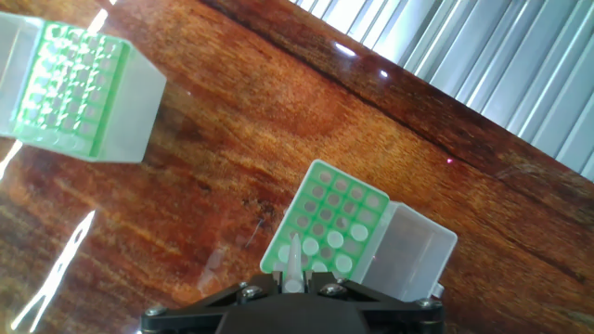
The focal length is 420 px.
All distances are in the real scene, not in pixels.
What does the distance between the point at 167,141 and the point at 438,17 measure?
40.0 centimetres

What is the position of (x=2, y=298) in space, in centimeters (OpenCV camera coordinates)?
(-38.5, 17.5, 54.1)

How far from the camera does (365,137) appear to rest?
0.56 metres

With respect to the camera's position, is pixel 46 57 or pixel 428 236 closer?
pixel 46 57

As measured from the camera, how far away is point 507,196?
560 millimetres

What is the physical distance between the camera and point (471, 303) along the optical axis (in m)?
0.55

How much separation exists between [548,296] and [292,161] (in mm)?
381

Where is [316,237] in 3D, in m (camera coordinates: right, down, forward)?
(0.017, 0.074, 0.415)

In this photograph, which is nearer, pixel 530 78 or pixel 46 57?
pixel 46 57

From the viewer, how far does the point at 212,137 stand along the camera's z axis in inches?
21.82

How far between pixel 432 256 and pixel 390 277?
6.2 centimetres

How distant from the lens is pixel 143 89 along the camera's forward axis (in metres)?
0.48

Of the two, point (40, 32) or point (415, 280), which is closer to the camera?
point (40, 32)

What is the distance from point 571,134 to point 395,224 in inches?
10.56

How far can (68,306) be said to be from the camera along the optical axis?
542mm

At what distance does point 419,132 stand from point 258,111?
21.6 cm

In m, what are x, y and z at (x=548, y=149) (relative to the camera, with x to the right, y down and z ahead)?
(0.334, -0.018, 0.566)

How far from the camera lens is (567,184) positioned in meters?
0.56

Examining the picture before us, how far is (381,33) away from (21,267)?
1.848ft

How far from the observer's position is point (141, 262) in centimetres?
54.7

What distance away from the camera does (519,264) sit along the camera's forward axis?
0.56m
